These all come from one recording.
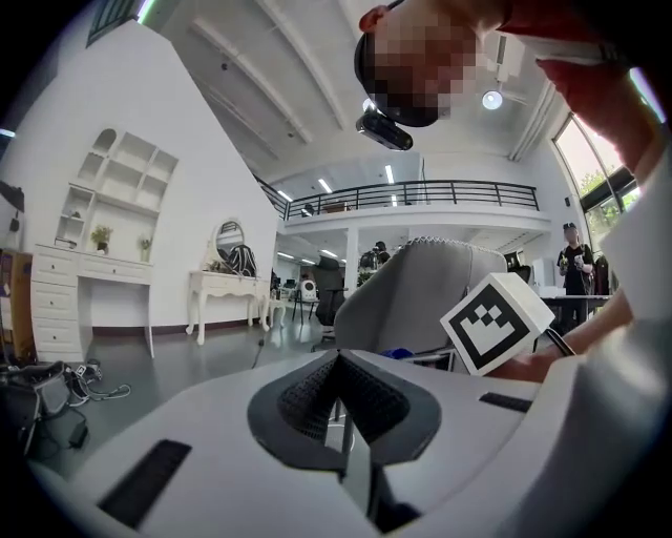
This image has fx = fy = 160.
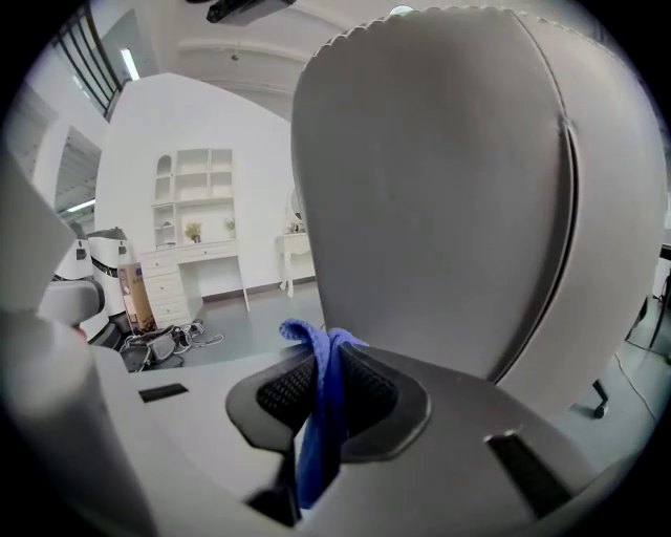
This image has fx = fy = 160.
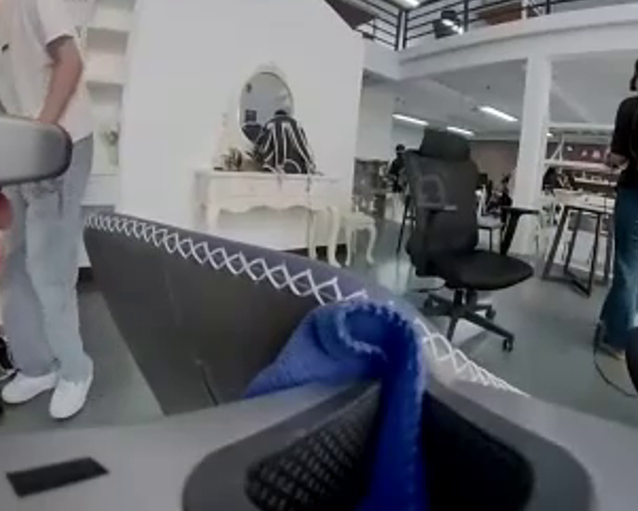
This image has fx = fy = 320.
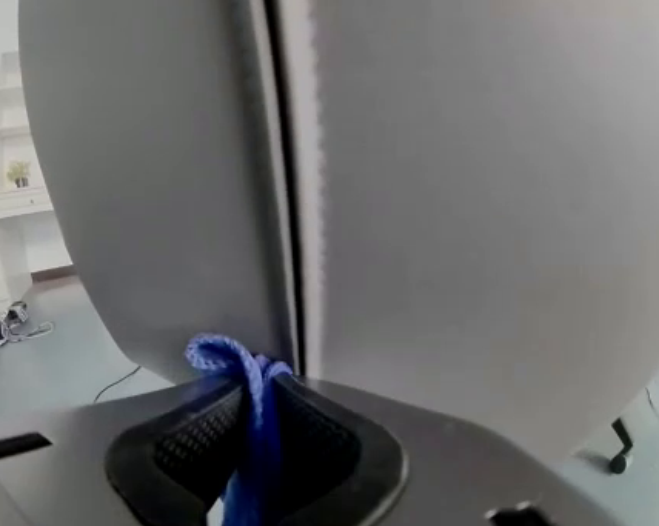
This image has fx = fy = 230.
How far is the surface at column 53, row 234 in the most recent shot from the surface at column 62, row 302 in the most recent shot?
~0.75 m

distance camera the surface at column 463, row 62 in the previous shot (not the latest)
~3.49 m

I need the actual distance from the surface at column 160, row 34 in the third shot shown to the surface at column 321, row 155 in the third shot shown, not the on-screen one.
~1.56 m

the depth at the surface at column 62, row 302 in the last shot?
~0.83 m

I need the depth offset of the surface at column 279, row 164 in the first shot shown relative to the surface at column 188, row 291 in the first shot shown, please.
~4.25 m

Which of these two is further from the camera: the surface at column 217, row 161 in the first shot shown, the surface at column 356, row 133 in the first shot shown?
the surface at column 356, row 133 in the first shot shown

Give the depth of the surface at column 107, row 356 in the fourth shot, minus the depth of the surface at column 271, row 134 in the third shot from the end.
-1.23 m

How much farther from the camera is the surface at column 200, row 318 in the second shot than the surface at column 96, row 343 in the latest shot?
0.66 m

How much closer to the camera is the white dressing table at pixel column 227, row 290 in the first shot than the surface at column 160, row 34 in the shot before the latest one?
0.25 m

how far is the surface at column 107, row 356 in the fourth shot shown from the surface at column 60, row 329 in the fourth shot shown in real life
~0.42 m

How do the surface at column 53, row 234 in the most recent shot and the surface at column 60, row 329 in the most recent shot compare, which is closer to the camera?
the surface at column 60, row 329 in the most recent shot

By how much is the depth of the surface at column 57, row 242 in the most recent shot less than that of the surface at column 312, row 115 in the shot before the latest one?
1.55 m

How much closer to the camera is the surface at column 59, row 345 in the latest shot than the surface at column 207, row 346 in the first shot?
0.73 m

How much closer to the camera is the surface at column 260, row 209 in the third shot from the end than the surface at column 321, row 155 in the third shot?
0.79 m

